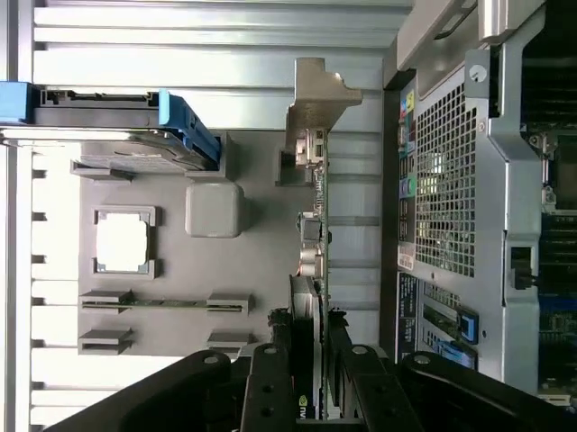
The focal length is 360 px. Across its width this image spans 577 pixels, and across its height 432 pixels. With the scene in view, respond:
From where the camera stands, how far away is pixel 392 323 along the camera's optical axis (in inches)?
12.43

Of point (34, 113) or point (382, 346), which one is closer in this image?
point (34, 113)

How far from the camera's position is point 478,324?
18.4cm

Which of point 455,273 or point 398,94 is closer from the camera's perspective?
point 455,273

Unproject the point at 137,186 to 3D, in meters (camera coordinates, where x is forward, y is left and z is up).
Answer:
(0.327, 0.139, 0.031)

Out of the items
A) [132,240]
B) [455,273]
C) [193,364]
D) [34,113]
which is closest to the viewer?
[193,364]

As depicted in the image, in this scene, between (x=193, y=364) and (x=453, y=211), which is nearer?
(x=193, y=364)

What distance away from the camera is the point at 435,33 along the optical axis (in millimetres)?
221

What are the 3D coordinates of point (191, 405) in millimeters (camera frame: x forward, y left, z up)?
(91, 25, -48)

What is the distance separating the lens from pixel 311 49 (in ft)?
1.079

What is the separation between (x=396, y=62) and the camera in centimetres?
28.2

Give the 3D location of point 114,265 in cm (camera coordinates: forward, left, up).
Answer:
(31.4, 15.4, -4.1)

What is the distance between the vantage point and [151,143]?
0.625 ft

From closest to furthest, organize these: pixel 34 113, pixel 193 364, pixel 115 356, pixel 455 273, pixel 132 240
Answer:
pixel 193 364 → pixel 34 113 → pixel 455 273 → pixel 132 240 → pixel 115 356

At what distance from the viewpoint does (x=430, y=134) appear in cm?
25.0

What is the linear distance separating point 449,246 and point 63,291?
337 millimetres

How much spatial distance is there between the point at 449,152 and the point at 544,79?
17.7 cm

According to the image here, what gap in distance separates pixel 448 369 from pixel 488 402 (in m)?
0.015

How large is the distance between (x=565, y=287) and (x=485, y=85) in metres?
0.238

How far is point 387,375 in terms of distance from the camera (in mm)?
92

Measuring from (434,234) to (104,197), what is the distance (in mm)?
286

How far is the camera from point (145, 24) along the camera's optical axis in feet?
1.087

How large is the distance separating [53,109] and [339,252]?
9.52 inches
